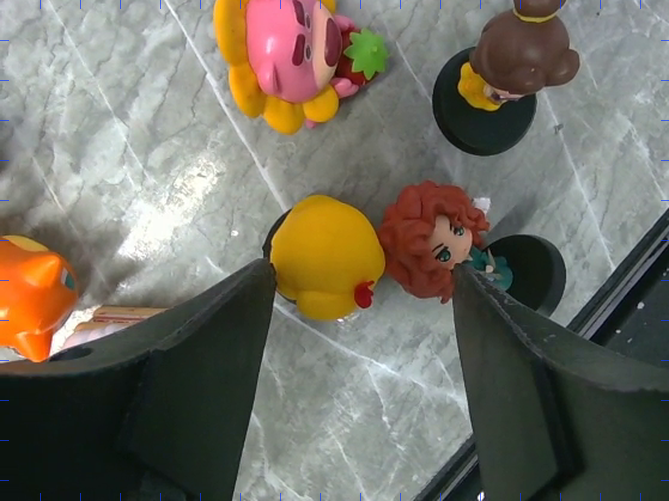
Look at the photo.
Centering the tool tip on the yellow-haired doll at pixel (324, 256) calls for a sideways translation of 0.5 inches to the left.
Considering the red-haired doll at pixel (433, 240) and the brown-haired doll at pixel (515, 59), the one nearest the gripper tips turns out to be the red-haired doll.
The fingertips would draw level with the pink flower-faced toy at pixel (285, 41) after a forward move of 1.9 inches.
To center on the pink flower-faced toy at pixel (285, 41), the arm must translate left.
